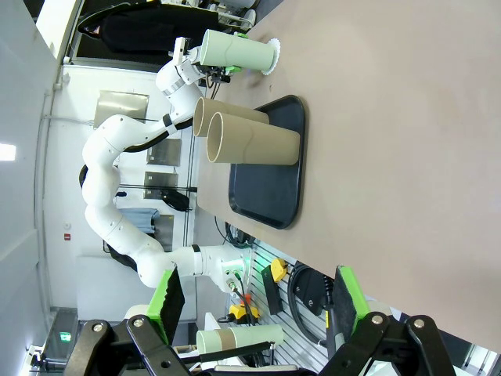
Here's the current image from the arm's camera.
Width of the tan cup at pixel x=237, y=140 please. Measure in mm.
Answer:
72
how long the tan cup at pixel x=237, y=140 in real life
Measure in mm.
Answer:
167
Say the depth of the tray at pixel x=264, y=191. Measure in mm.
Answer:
633
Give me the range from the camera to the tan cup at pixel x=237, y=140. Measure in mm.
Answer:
444
